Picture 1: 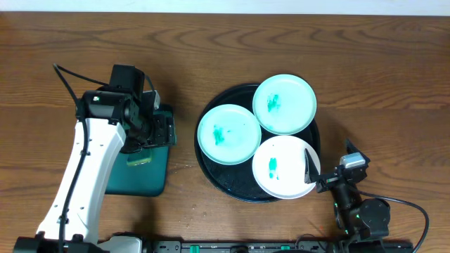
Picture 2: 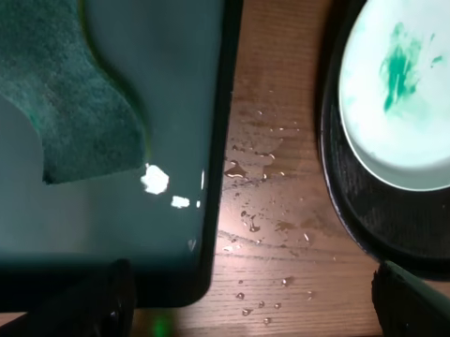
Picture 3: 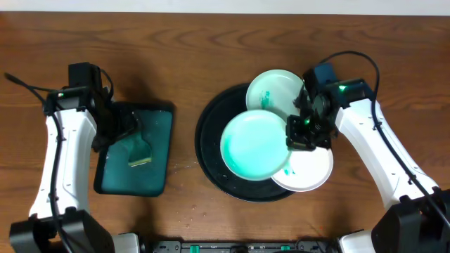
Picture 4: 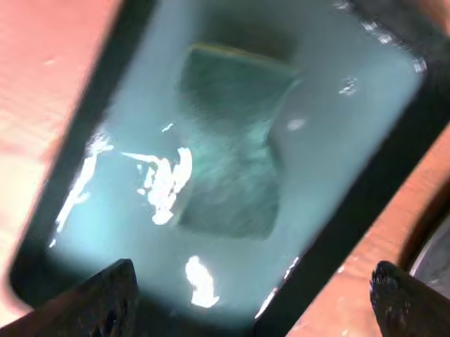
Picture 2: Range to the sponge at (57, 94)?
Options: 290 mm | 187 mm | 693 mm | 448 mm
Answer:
187 mm
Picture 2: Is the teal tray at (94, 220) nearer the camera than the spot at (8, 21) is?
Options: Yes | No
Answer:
No
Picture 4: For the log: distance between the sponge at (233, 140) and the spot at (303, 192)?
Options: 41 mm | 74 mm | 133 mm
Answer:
74 mm
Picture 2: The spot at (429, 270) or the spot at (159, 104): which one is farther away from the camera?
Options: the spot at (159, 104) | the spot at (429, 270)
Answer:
the spot at (429, 270)
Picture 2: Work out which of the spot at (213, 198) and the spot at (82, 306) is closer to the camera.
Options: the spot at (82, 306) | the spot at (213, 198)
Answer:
the spot at (82, 306)
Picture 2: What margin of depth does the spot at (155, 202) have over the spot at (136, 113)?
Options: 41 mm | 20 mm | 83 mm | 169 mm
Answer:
41 mm
